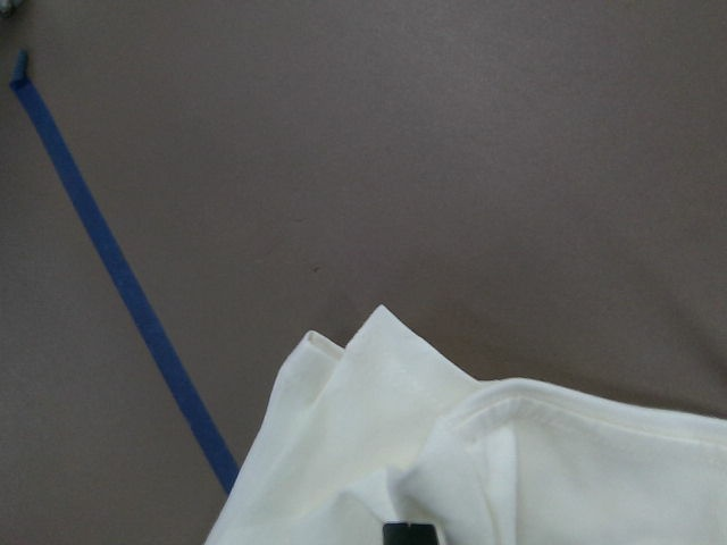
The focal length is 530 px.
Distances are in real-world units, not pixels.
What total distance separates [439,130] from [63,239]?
0.576ft

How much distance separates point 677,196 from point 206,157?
185mm

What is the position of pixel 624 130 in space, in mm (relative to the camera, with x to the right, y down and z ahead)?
(94, -51, 190)

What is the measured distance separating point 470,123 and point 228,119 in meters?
0.103

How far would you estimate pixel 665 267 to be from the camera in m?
0.182

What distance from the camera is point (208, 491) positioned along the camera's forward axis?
0.696 ft

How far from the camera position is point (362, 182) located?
21.1cm

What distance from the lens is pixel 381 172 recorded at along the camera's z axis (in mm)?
210

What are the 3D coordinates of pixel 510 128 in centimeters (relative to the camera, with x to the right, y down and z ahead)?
(5.5, -5.4, 20.0)

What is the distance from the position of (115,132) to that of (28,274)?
7.7cm

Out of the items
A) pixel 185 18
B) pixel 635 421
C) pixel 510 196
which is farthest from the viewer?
pixel 185 18

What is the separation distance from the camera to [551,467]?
175 millimetres

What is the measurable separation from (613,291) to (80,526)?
23.7cm

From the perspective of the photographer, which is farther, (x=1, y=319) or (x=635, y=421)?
(x=1, y=319)

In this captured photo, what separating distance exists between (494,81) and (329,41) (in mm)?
71

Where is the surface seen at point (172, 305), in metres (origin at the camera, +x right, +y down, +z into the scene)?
(-0.083, 0.015, 0.225)

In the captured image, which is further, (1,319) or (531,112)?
(1,319)

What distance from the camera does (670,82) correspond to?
0.617 ft

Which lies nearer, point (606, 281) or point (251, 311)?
point (606, 281)

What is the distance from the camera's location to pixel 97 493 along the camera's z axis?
0.734 feet

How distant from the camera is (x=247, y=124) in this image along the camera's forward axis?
225mm

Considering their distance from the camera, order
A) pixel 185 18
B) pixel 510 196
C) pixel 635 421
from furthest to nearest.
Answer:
1. pixel 185 18
2. pixel 510 196
3. pixel 635 421

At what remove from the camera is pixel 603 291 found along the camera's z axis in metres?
0.186
